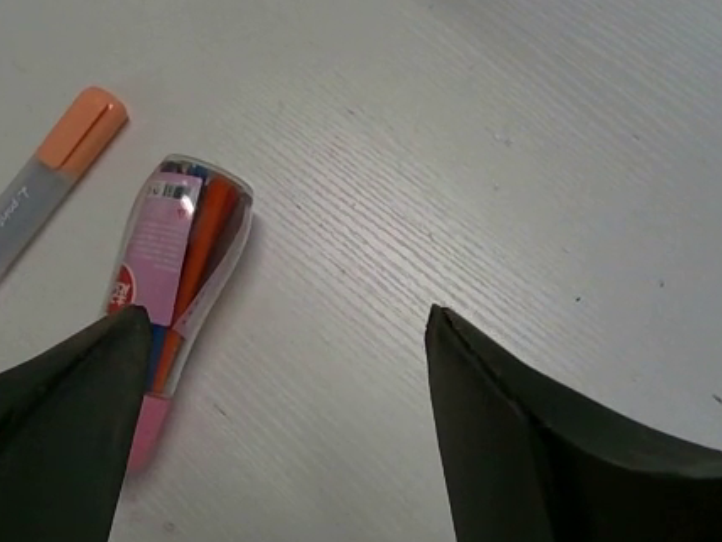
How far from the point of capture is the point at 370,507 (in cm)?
27.7

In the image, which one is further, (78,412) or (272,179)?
(272,179)

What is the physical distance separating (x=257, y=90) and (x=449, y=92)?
0.304 ft

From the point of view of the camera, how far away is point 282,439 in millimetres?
282

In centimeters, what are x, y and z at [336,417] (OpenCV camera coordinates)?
(-1.1, 6.3, 28.4)

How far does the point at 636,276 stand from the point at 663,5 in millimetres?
136

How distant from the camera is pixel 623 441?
80 mm

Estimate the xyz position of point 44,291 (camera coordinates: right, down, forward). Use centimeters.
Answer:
(-14.7, 0.9, 29.6)

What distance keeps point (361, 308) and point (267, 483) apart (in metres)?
0.085

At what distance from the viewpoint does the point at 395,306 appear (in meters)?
0.294

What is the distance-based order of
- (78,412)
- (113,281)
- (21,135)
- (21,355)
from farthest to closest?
(21,135), (21,355), (113,281), (78,412)

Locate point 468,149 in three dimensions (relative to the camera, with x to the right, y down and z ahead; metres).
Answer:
(0.049, -0.057, 0.310)

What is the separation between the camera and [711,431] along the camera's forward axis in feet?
0.929

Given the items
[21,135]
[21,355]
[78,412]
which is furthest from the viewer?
[21,135]

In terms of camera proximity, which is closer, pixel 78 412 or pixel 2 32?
pixel 78 412

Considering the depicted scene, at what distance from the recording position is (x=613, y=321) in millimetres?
293

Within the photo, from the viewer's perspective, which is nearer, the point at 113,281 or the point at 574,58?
the point at 113,281

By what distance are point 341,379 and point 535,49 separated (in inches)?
7.15

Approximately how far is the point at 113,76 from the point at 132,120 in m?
0.027

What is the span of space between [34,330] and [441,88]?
0.220 metres

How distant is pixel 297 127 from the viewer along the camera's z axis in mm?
312

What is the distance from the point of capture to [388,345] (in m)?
0.291

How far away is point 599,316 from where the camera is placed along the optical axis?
293 mm
